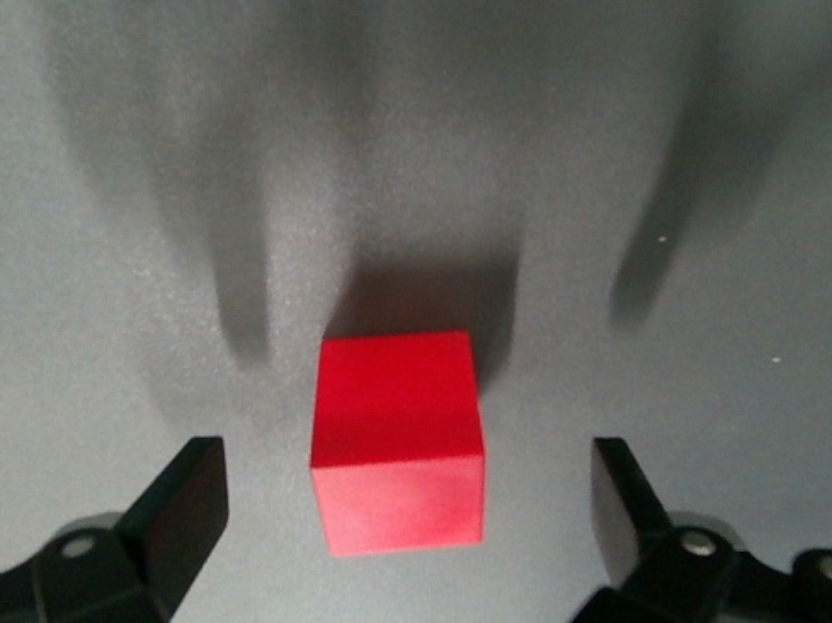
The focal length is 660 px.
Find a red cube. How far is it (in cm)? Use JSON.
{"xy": [397, 467], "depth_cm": 13.1}
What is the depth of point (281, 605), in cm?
24.0
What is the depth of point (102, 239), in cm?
14.2
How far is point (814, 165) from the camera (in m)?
0.14
